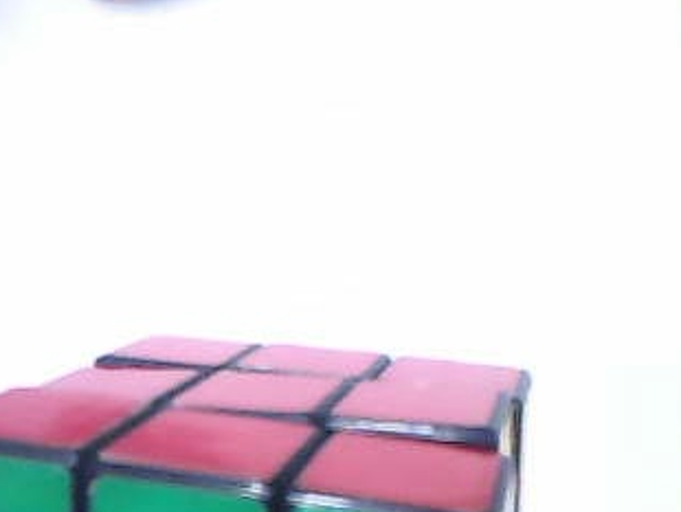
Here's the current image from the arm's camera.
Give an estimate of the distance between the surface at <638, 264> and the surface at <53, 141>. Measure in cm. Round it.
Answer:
Just about 16 cm.
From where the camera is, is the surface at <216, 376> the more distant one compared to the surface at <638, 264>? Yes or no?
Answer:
No.
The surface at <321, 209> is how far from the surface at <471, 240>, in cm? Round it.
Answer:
Roughly 4 cm.
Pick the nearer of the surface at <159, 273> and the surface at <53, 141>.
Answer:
The nearer one is the surface at <159, 273>.
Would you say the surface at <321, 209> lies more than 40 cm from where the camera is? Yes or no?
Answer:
No.
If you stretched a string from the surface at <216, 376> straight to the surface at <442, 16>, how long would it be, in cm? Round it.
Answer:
About 19 cm, straight-line.
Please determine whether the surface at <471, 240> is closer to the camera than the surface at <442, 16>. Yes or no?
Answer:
Yes.
